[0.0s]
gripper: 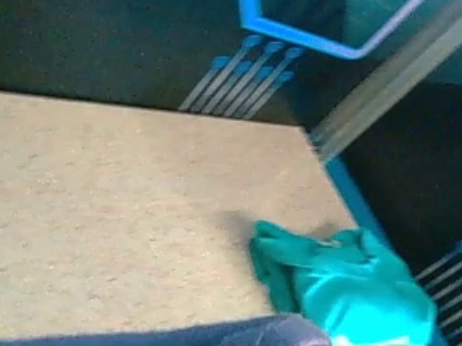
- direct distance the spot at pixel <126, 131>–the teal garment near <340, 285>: 0.28 meters.
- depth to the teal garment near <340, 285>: 0.63 meters.
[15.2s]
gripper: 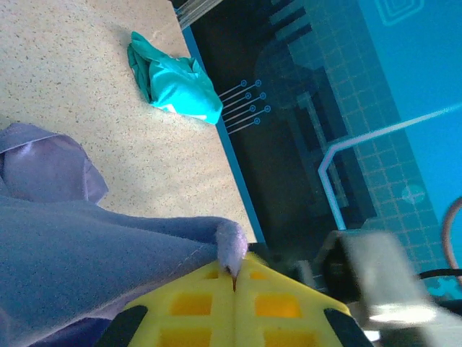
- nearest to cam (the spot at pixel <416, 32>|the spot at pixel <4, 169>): The spot at pixel <4, 169>.
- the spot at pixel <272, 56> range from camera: 0.72 meters.
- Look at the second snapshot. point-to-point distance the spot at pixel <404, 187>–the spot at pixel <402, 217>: 0.07 meters.
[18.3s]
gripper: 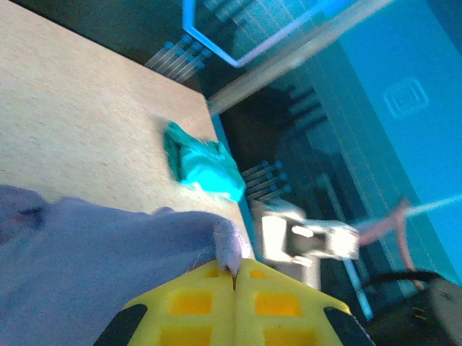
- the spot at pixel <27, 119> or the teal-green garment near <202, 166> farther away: The teal-green garment near <202, 166>.
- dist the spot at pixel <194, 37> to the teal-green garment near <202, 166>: 0.31 meters.
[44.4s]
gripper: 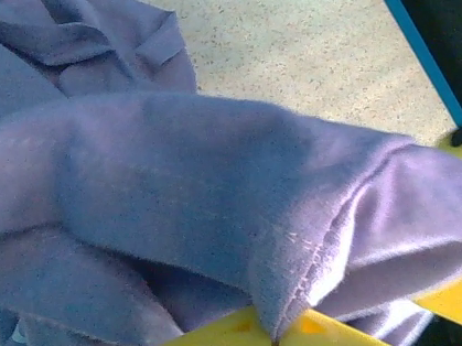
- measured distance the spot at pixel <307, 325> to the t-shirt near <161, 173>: 0.05 meters.
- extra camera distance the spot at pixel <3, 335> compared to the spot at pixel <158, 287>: 0.10 meters.
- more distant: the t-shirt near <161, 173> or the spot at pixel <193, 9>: The spot at pixel <193, 9>.
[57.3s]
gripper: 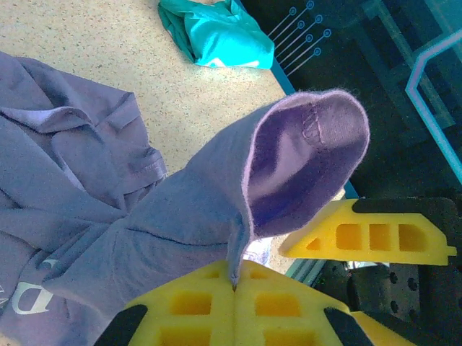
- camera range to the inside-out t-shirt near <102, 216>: 0.26 meters.
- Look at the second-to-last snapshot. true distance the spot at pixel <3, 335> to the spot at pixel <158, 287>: 0.15 meters.
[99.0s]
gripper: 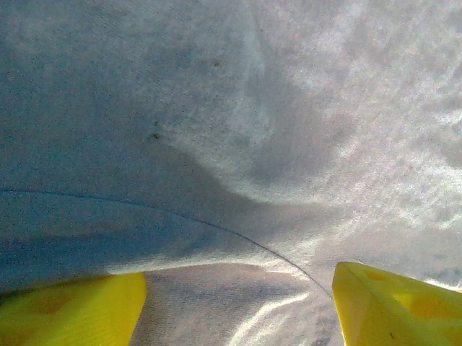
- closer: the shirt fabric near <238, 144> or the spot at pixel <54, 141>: The spot at pixel <54, 141>.
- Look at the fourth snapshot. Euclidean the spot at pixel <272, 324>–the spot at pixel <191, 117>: 0.05 meters.
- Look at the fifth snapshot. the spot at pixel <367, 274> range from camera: 0.40 meters.
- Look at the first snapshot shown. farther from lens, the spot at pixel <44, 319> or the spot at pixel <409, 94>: The spot at pixel <409, 94>.
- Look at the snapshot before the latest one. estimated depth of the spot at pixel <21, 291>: 0.23 meters.
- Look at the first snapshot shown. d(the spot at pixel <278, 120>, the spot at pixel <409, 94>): 0.19 meters.
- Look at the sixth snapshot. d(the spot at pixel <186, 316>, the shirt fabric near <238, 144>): 0.07 meters.
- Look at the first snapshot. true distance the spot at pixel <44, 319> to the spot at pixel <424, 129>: 0.58 meters.
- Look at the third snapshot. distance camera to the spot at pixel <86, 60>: 0.54 meters.
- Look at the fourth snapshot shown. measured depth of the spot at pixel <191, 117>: 0.10 meters.
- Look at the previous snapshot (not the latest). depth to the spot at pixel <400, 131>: 0.60 meters.
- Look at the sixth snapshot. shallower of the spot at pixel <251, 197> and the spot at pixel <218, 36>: The spot at pixel <218, 36>.
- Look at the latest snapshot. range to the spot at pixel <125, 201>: 0.08 meters.
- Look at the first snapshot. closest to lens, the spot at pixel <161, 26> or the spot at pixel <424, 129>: The spot at pixel <161, 26>.
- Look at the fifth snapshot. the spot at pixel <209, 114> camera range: 0.49 meters.
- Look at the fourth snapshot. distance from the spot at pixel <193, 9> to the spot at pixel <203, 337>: 0.40 meters.
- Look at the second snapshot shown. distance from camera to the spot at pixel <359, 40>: 0.61 meters.
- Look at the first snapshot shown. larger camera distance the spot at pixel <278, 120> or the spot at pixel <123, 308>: The spot at pixel <278, 120>.
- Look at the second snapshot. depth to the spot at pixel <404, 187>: 0.61 meters.
